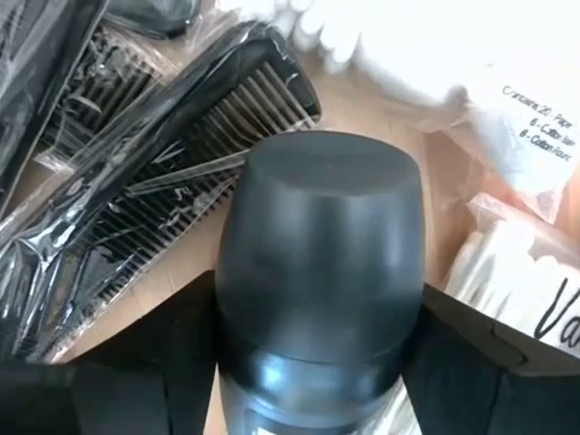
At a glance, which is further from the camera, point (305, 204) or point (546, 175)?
point (546, 175)

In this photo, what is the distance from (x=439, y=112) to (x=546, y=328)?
68 millimetres

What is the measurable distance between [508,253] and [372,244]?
2.36 inches

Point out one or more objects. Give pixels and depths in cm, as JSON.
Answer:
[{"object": "dark grey oval stick", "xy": [318, 261], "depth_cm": 6.7}]

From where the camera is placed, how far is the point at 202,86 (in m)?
0.087

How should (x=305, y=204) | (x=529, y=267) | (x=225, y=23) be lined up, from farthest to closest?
(x=529, y=267) > (x=225, y=23) > (x=305, y=204)

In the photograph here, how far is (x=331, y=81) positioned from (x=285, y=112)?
0.016 metres

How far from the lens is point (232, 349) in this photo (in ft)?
0.263

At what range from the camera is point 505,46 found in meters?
0.081

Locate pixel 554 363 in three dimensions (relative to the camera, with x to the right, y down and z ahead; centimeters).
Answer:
(4.0, 2.2, 6.1)

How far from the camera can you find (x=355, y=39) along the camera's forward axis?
8.1cm

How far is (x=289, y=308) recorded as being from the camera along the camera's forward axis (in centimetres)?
7.0

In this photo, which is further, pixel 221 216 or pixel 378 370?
pixel 221 216

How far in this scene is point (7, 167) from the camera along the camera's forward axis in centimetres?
8.7

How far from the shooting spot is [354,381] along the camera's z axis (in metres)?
0.075

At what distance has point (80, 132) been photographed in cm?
8.9

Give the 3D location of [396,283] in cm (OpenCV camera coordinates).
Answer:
(1.9, 1.2, 7.2)

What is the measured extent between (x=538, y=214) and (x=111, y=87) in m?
0.112
